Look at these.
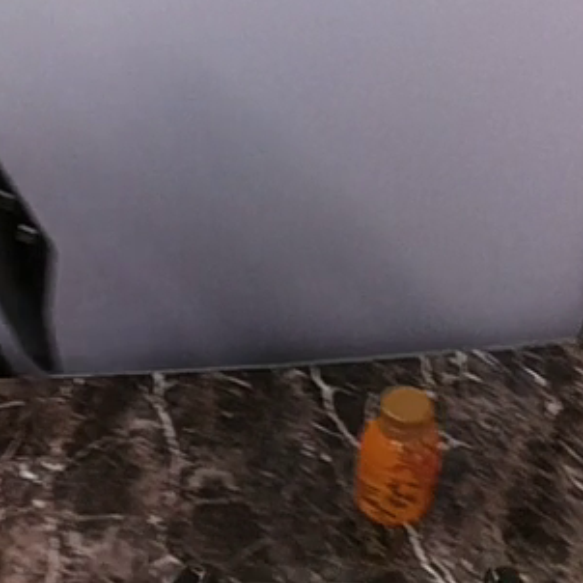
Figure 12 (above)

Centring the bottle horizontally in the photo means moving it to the left.
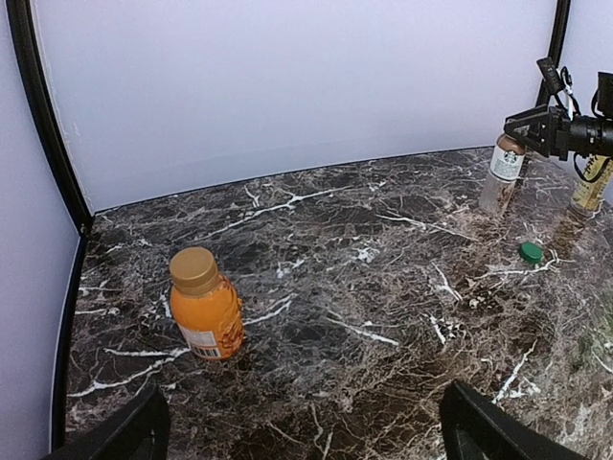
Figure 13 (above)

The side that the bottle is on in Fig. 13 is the left.
